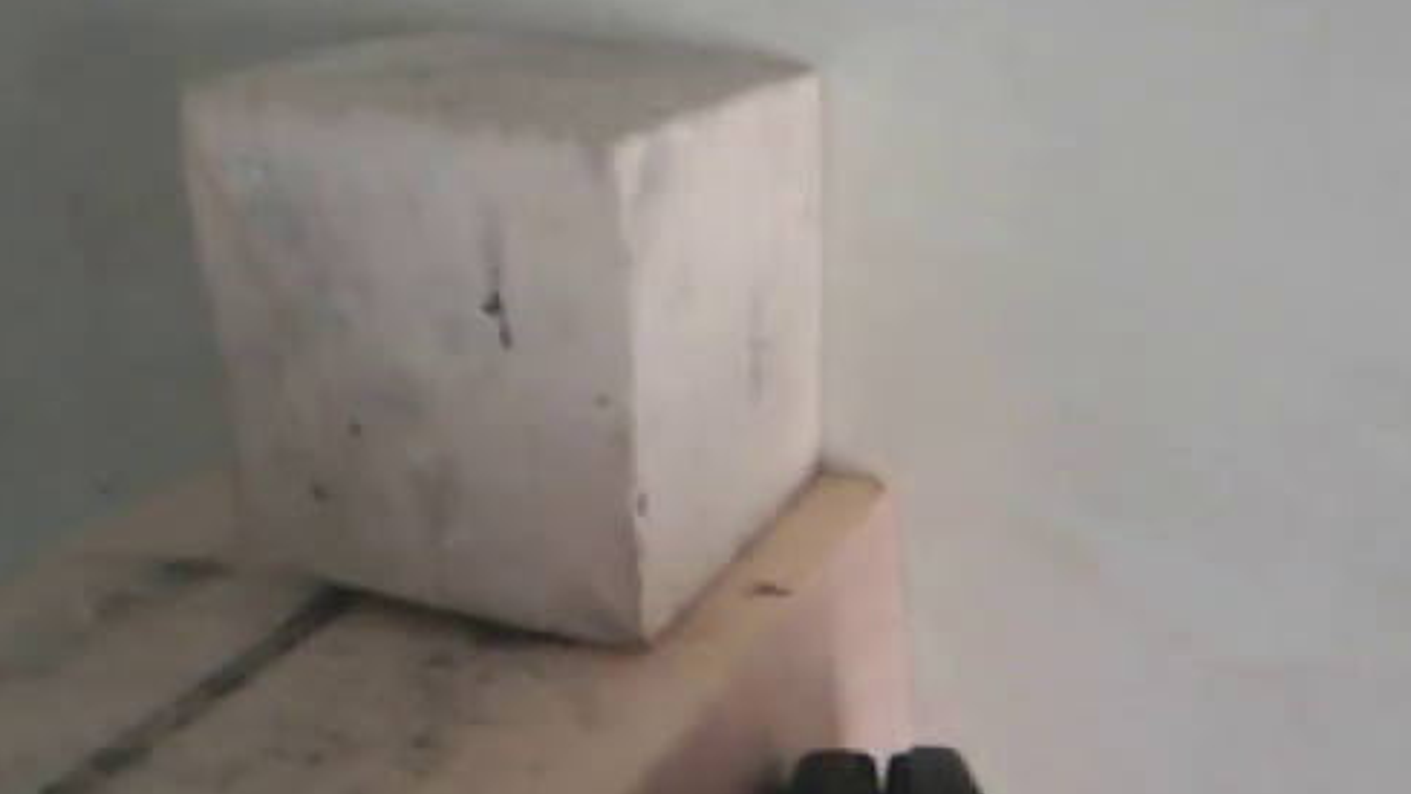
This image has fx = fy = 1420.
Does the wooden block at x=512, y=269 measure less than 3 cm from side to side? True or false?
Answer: false
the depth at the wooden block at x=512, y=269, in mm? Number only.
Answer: 101
